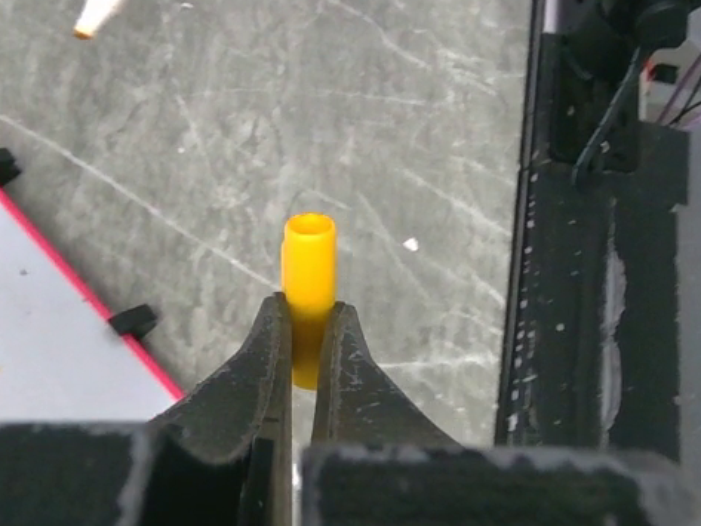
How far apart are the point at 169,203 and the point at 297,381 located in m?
0.384

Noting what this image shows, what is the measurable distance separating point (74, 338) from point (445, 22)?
372mm

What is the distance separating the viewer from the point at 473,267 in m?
0.462

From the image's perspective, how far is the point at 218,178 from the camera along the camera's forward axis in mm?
464

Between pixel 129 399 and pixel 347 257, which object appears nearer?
pixel 129 399

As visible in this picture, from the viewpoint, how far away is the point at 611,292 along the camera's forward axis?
1.515 ft

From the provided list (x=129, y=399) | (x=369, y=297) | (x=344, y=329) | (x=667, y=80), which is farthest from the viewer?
(x=667, y=80)

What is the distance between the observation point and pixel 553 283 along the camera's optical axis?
46.2cm

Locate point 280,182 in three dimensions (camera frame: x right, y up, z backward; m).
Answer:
(-0.051, 0.059, -0.468)

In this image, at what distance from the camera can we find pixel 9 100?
0.468 metres

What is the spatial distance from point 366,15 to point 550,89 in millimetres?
160

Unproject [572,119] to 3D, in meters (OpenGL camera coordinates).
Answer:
(0.173, 0.112, -0.495)

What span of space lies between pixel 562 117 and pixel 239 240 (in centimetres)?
26.5

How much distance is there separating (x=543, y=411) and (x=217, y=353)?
0.223m

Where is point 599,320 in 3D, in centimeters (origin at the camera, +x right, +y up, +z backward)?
(17.7, -4.1, -45.7)

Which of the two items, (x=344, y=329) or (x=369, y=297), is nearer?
(x=344, y=329)

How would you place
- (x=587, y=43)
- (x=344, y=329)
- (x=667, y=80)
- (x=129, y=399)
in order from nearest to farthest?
1. (x=344, y=329)
2. (x=129, y=399)
3. (x=587, y=43)
4. (x=667, y=80)

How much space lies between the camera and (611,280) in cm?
46.5

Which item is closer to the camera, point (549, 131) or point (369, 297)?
point (369, 297)

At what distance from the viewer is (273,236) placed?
45.5 cm

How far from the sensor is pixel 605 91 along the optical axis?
19.63 inches

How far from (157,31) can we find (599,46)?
0.340m

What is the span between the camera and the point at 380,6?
52.1cm
